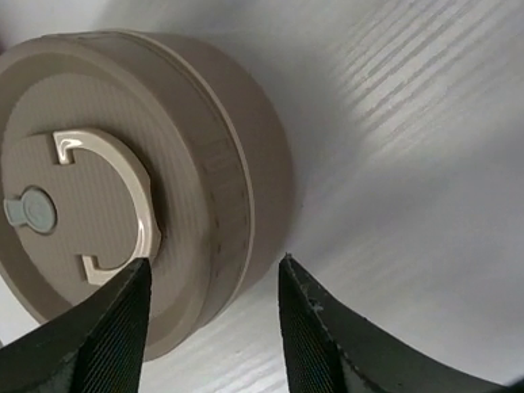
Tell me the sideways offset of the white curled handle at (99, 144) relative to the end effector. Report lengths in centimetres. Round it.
4 centimetres to the left
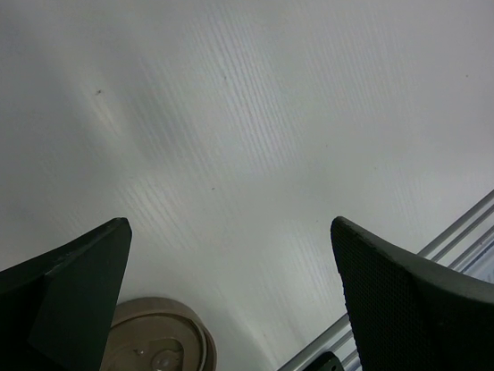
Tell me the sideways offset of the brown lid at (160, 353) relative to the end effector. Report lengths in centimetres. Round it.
5 centimetres to the left
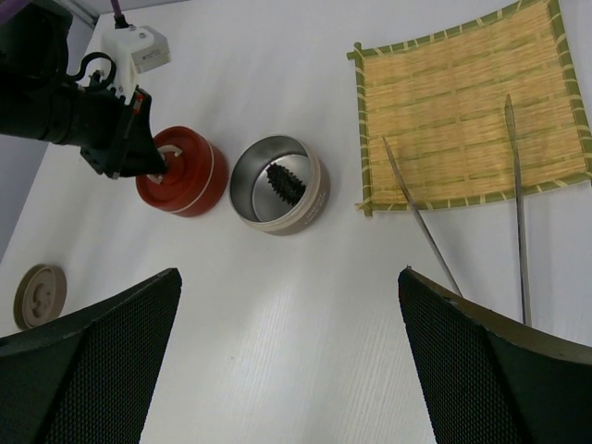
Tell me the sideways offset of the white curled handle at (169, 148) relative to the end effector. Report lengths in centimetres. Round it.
16 centimetres to the left
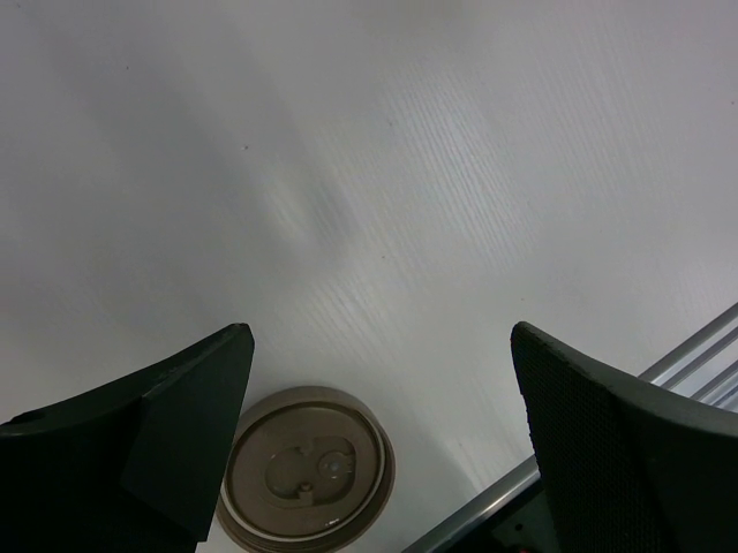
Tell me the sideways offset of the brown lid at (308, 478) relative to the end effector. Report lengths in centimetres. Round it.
5 centimetres to the left
